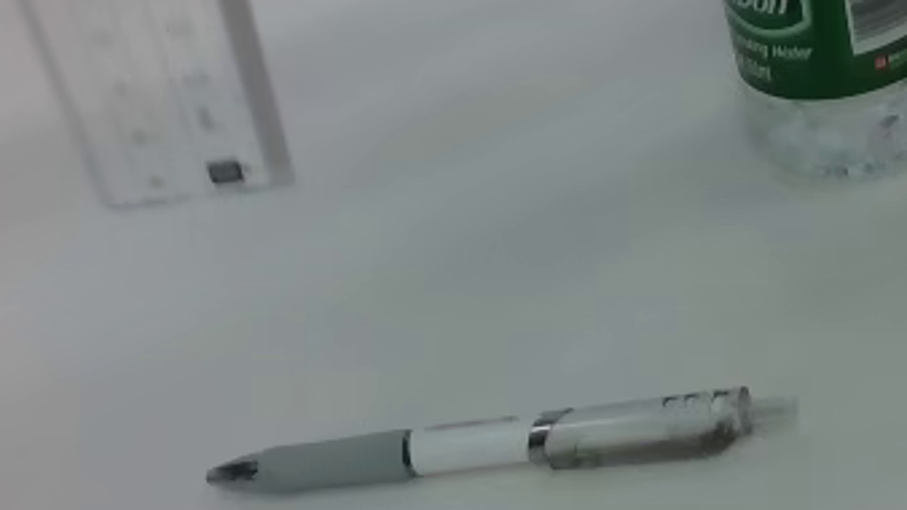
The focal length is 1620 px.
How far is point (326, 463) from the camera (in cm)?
40.3
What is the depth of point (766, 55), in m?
0.43
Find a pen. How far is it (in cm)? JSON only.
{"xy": [688, 428], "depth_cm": 38.0}
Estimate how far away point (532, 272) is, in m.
0.46
